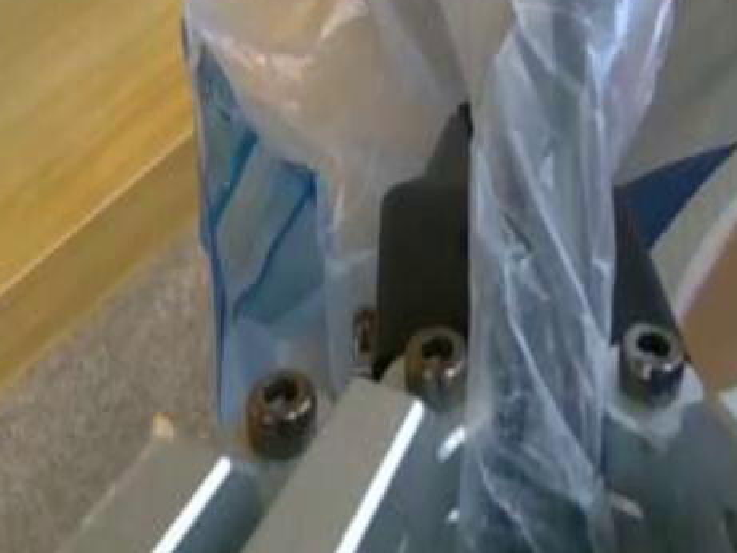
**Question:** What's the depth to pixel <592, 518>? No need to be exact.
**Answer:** 0.09 meters

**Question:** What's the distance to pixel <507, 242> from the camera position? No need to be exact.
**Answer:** 0.10 meters

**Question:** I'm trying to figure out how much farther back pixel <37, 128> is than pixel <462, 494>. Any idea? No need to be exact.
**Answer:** 0.31 meters

